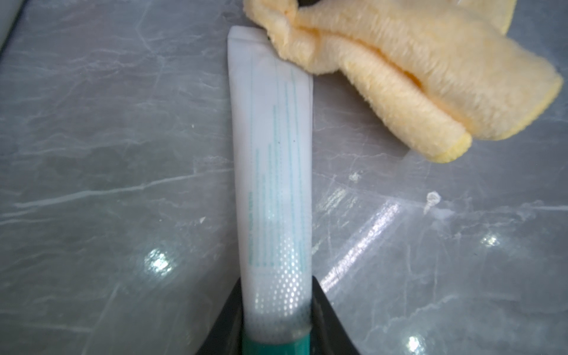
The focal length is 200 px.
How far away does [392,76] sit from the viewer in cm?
8.7

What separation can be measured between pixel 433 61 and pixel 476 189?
0.09 metres

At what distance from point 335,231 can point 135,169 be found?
108mm

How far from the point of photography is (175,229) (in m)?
0.10

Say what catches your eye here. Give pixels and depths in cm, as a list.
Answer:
- white toothpaste tube [274,153]: 9.1 cm

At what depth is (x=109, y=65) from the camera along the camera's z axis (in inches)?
4.21

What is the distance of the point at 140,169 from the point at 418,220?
15.1cm

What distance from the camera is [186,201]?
101 mm

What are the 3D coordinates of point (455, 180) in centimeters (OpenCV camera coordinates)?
(10.4, 0.3, 11.7)

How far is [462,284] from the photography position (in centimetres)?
10.8

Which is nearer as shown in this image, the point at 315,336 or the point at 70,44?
the point at 315,336

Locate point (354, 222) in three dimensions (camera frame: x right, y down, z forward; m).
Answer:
(0.040, 0.024, 0.108)

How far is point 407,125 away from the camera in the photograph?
90 millimetres

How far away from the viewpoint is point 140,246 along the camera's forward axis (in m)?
0.10

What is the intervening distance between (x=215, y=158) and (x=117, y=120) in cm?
5.4

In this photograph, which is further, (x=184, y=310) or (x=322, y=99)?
(x=322, y=99)

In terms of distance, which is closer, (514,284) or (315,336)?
(315,336)

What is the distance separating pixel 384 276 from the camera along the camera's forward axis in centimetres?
10.5
